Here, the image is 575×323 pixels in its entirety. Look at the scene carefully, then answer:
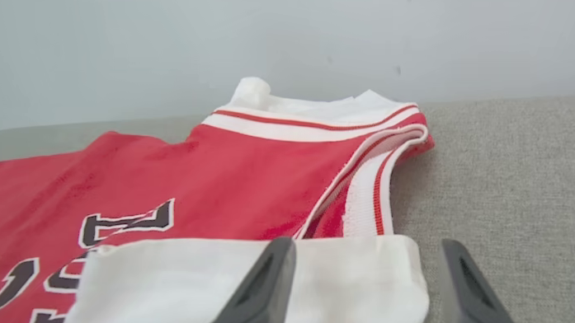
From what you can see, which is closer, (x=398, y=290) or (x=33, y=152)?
(x=398, y=290)

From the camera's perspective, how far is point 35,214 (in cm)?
27.2

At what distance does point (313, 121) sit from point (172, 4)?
418mm

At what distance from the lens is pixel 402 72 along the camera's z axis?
0.525 metres

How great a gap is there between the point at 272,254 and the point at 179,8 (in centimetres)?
56.4

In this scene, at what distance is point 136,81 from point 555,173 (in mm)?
664

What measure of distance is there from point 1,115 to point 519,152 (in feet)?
3.268

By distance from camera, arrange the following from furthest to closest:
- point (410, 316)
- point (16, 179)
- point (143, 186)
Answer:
point (16, 179), point (143, 186), point (410, 316)

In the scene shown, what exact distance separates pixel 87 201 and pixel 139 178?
33 mm

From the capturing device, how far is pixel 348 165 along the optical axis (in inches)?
6.82

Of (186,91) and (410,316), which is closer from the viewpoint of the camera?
(410,316)

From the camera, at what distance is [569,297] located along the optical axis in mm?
120

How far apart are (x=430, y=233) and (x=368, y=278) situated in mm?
41

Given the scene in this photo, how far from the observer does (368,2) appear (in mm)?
493

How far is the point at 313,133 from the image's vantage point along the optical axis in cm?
25.0

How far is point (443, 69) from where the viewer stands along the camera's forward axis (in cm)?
50.0

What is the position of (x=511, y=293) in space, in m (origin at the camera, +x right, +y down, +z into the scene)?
(0.079, 0.047, 0.129)

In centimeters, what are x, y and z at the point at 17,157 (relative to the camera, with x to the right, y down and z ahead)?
(-22.8, 0.0, 39.9)

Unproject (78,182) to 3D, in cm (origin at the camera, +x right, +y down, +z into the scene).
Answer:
(-12.8, 1.5, 28.2)

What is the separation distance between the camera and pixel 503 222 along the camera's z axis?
157 mm

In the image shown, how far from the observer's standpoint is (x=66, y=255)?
0.229 meters

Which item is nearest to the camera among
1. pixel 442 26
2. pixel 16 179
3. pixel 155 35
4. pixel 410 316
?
pixel 410 316

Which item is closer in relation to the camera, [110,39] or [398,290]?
[398,290]
